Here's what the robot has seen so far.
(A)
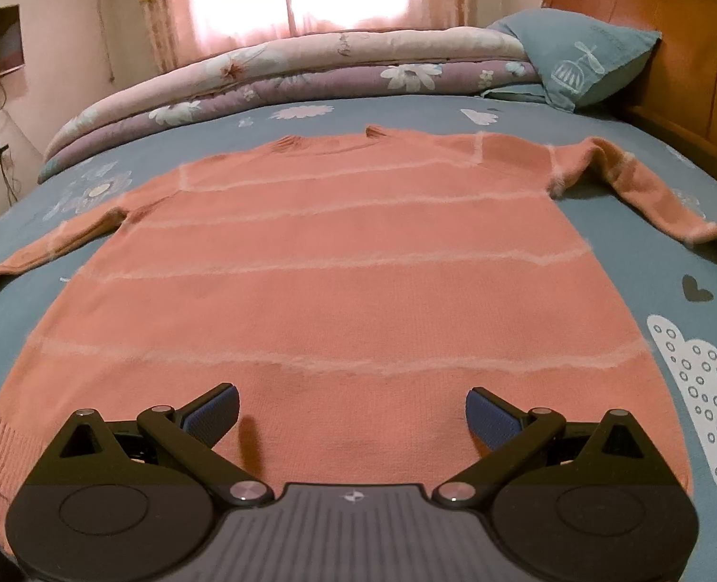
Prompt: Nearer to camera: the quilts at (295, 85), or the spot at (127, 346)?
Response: the spot at (127, 346)

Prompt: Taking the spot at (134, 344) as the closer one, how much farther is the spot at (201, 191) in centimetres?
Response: ~19.6 centimetres

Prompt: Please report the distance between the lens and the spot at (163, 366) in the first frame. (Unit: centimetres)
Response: ~18.5 centimetres

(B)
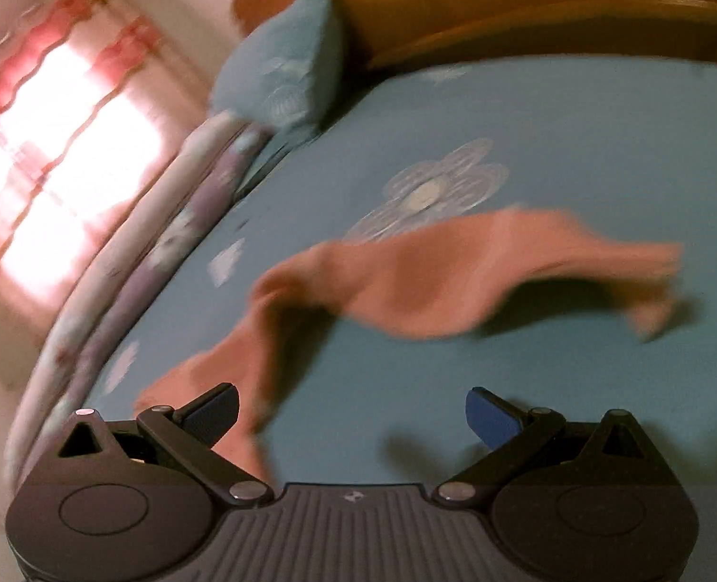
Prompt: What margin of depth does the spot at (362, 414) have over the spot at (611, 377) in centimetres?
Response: ~7.6 centimetres

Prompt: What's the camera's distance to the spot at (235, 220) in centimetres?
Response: ~70.0 centimetres

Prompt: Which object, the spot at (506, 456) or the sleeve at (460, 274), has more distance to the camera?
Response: the sleeve at (460, 274)

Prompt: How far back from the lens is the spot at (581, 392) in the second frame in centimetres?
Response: ~12.9 centimetres

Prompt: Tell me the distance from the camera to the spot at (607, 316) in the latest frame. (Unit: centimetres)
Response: ~14.0 centimetres

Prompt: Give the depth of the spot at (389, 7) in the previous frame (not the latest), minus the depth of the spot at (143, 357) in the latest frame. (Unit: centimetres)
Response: 120.1 centimetres

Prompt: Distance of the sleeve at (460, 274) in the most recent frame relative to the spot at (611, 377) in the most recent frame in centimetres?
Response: ~10.9 centimetres

